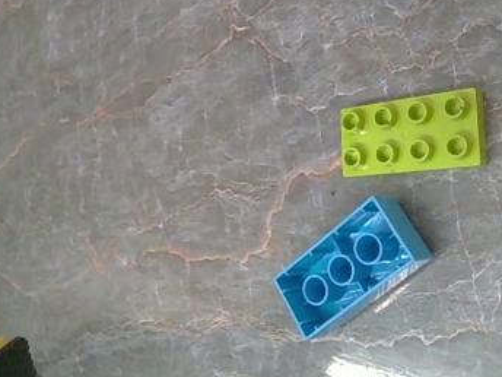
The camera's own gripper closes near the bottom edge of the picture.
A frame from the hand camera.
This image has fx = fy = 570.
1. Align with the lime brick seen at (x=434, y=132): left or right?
right
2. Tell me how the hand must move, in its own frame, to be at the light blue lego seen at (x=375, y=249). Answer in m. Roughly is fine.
0.03 m to the right / 0.07 m down / 0.13 m forward
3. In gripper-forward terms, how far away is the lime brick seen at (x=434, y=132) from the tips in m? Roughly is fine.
about 0.15 m
